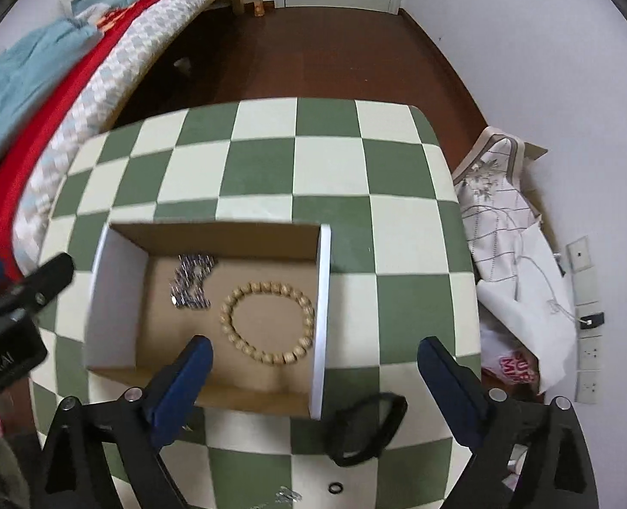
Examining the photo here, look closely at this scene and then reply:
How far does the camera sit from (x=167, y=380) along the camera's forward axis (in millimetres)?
71

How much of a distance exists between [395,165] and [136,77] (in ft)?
2.217

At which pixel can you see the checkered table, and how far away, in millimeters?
[338, 167], 270 millimeters

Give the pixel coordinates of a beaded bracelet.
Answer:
(268, 322)

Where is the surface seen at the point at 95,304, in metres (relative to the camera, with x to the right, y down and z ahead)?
(-0.171, 0.037, 0.153)

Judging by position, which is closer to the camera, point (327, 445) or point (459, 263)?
point (327, 445)

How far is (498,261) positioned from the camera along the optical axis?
0.513 metres

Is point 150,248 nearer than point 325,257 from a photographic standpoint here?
No

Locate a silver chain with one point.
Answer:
[193,281]

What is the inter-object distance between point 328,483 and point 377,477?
45 millimetres

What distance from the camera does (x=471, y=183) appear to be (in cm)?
54.6

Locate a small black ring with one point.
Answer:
[336,488]

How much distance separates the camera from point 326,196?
0.258 m

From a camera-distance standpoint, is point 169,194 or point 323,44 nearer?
point 169,194

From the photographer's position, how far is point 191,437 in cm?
18.0

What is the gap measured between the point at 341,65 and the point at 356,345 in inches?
50.37

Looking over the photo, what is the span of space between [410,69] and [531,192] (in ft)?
3.005

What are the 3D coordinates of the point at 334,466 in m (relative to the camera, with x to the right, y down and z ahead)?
(0.018, 0.185, 0.176)

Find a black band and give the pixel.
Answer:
[366, 428]

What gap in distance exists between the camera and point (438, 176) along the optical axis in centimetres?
27.2

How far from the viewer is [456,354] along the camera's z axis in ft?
0.684

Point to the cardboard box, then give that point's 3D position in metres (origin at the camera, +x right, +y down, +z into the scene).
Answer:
(323,317), at (0.006, 0.036, 0.150)

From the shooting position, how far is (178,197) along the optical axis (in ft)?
0.844
